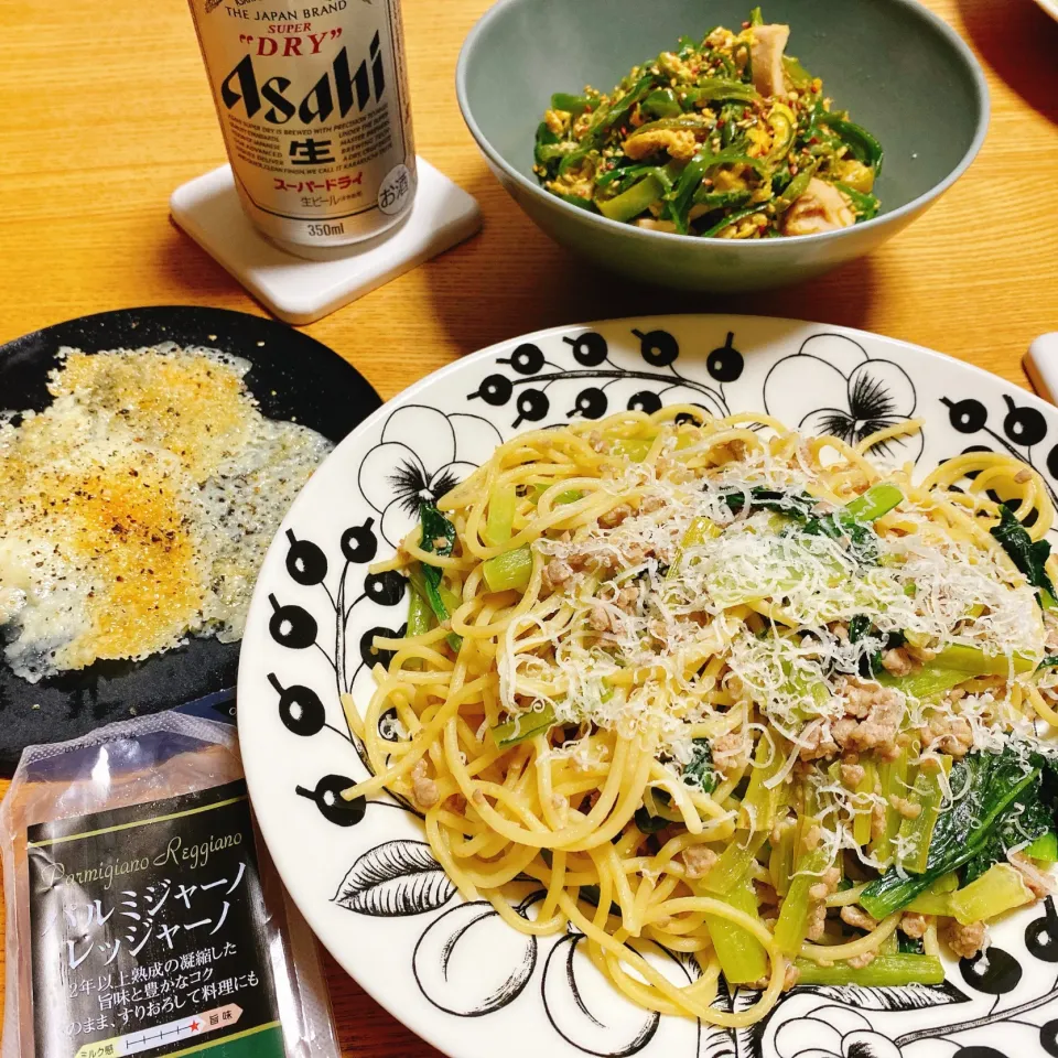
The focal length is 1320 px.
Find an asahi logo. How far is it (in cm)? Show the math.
Position in the image: (315, 97)
Edges: (223, 99), (384, 82)
Size in the image = sqrt((384 - 223)**2 + (99 - 82)**2) = 162 px
True size ~ 5.1 cm
Depth = focal length * true size / size in the image = 1320 * 5.1 / 162 = 41.6 cm
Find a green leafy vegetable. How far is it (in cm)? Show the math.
Position in the image: (968, 822)
Edges: (873, 915), (1043, 763)
Size in the image = sqrt((1043 - 873)**2 + (915 - 763)**2) = 228 px
True size ~ 5.8 cm
Depth = focal length * true size / size in the image = 1320 * 5.8 / 228 = 33.6 cm
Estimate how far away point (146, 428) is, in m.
0.43
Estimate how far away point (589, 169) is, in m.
0.44
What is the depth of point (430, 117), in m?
0.54
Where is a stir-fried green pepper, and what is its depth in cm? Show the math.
Position in the image: (710, 147)
Edges: (538, 133), (882, 157)
Size in the image = sqrt((882 - 538)**2 + (157 - 133)**2) = 345 px
True size ~ 11.3 cm
Depth = focal length * true size / size in the image = 1320 * 11.3 / 345 = 43.2 cm
